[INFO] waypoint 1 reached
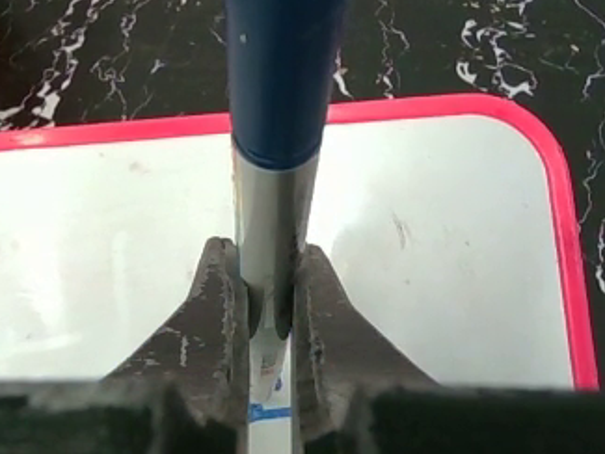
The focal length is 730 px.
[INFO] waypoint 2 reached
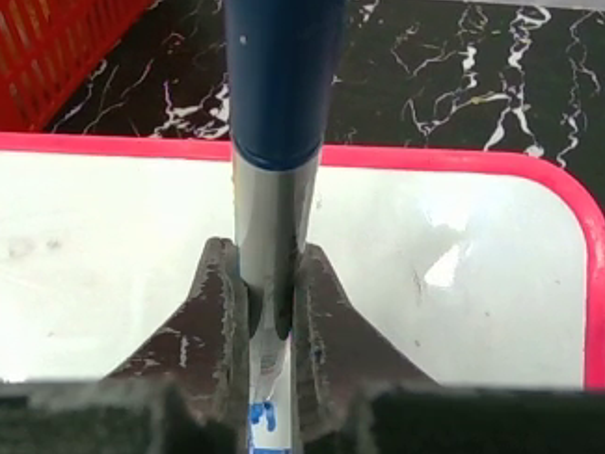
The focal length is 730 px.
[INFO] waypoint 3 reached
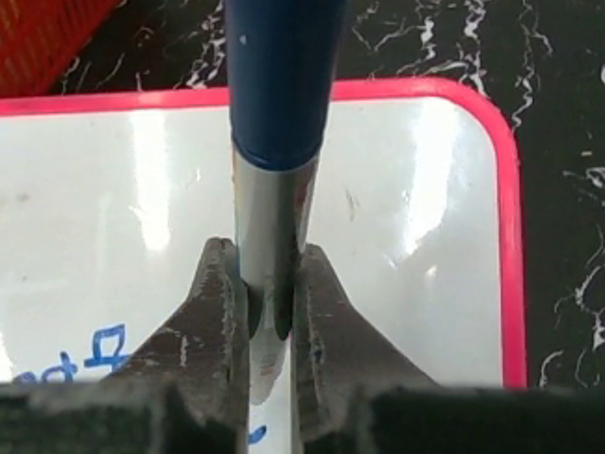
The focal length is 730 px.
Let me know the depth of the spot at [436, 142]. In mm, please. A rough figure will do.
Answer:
213
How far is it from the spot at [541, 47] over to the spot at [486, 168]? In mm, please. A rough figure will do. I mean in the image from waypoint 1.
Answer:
353
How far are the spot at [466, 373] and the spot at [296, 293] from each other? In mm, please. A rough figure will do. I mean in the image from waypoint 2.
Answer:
86
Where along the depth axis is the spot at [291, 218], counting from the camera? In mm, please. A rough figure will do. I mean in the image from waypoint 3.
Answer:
98
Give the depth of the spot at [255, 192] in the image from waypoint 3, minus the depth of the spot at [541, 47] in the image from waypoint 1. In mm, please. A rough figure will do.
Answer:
-423
